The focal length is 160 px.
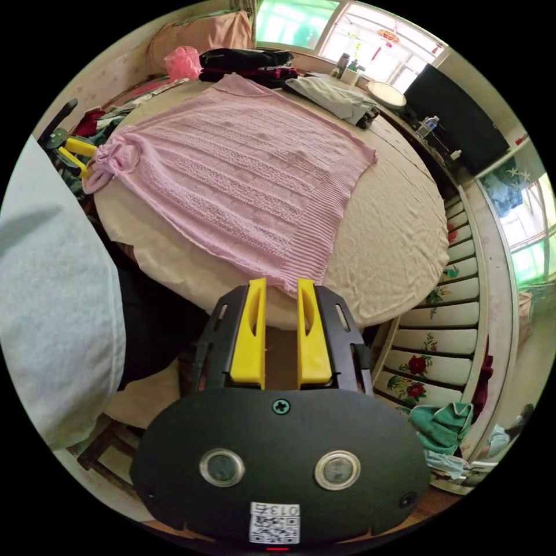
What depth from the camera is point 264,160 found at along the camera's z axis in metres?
0.23

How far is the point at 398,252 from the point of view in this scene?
270 mm

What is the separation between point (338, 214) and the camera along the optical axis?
0.24 m

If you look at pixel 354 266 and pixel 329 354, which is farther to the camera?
pixel 354 266

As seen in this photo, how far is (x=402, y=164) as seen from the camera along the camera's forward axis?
1.246 feet

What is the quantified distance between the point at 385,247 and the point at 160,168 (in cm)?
43.1

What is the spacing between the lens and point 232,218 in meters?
0.21

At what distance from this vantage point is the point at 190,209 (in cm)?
19.5

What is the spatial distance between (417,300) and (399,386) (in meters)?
0.61

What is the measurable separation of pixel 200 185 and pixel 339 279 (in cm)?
25.3

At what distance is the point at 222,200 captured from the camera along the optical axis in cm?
20.8

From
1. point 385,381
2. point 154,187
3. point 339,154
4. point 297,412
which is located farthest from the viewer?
point 385,381

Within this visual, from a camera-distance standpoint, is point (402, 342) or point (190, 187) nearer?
point (190, 187)

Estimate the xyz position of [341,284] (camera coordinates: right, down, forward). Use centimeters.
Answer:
(9.0, 0.3, 22.5)

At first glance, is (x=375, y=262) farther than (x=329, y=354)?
Yes

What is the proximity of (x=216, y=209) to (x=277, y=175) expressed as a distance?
115 mm

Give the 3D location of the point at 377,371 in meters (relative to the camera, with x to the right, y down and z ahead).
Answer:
(0.546, 0.494, 0.719)

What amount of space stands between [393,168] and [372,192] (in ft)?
0.72

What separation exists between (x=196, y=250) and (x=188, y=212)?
0.201 feet

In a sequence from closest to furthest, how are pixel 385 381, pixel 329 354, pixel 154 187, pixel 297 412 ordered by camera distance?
pixel 297 412 < pixel 329 354 < pixel 154 187 < pixel 385 381

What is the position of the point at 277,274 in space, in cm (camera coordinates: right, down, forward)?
(-0.3, -1.0, 20.2)

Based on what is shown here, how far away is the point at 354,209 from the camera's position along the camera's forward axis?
0.855ft

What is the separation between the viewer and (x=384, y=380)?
2.127ft
